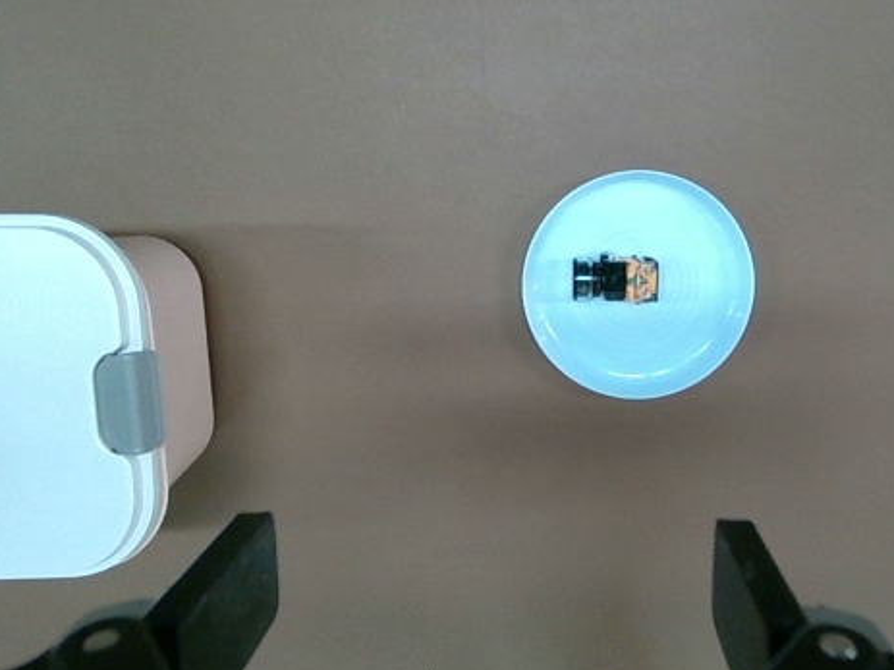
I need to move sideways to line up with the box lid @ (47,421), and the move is 311 mm left.
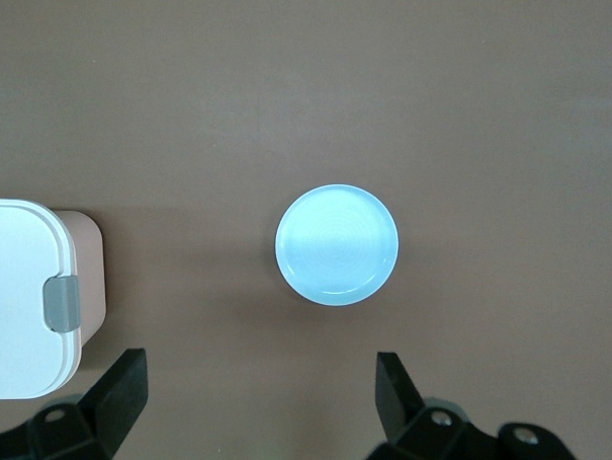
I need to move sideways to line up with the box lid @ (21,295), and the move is 301 mm left.
